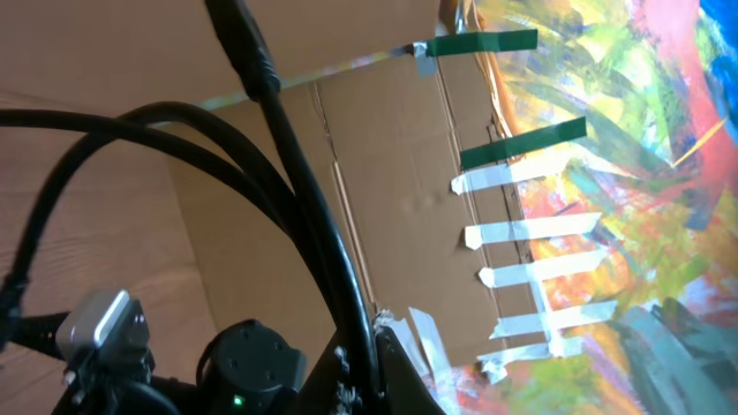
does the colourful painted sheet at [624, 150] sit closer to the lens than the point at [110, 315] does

No

